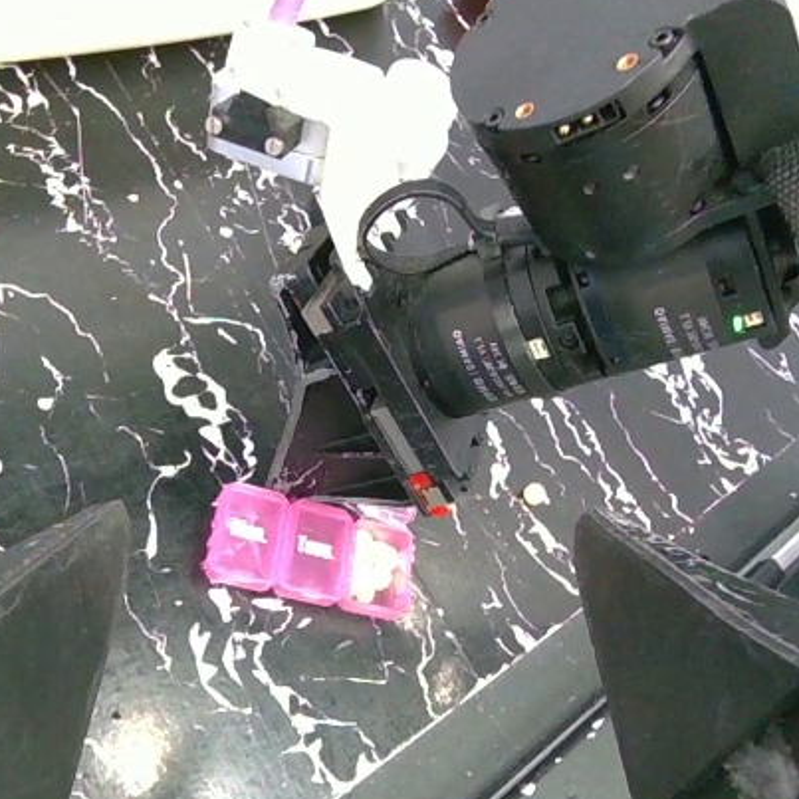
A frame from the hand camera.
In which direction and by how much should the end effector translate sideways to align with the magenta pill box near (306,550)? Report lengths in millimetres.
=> Left: 20 millimetres
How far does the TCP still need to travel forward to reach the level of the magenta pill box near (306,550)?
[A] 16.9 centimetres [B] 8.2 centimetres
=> B
